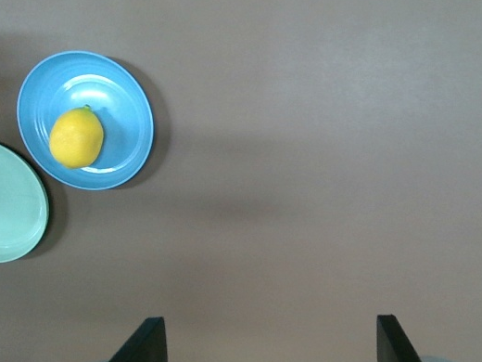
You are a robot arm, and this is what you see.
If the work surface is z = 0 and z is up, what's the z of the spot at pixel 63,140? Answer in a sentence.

It's 2.5 inches up.

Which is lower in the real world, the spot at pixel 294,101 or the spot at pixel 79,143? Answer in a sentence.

It's the spot at pixel 294,101.

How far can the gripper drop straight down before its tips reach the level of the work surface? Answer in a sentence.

I'd estimate 15.6 inches.

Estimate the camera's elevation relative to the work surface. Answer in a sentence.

The camera is at 21.4 inches.

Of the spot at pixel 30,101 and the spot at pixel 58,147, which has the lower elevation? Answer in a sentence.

It's the spot at pixel 30,101.

